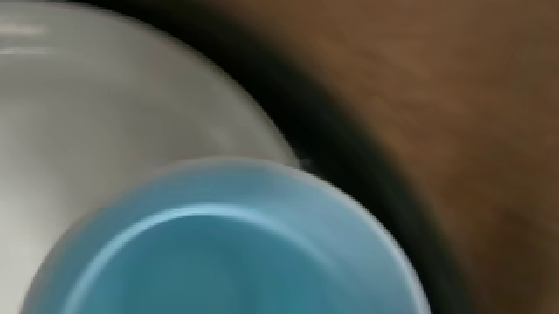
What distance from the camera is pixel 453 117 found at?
22.3cm

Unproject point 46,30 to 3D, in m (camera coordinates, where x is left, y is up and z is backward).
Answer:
(0.073, 0.040, -0.171)

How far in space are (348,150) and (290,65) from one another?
34 mm

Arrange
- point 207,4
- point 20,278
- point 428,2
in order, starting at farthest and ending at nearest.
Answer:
point 428,2, point 207,4, point 20,278

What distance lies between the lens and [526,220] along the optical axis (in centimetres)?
22.5

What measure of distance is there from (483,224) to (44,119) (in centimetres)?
16.2

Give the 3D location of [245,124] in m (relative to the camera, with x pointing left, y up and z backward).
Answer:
(0.012, 0.010, -0.184)

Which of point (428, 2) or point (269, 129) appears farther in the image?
point (428, 2)

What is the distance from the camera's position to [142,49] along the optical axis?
0.179 metres

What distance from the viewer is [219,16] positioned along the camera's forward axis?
0.186 meters

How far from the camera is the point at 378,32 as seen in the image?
221mm

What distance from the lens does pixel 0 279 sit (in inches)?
6.70

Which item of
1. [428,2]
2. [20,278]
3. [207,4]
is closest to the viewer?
[20,278]

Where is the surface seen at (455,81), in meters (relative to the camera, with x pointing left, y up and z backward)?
(-0.065, 0.028, -0.226)

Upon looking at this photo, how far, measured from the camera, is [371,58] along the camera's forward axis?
21.9 centimetres

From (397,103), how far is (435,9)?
4.1cm

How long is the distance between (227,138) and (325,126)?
0.032 metres

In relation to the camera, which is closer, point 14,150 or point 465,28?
point 14,150

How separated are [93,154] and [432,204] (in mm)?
123

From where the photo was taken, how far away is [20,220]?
6.86 inches

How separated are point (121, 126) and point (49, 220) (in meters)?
0.039

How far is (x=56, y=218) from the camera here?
17.7cm

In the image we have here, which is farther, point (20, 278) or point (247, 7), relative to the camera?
point (247, 7)
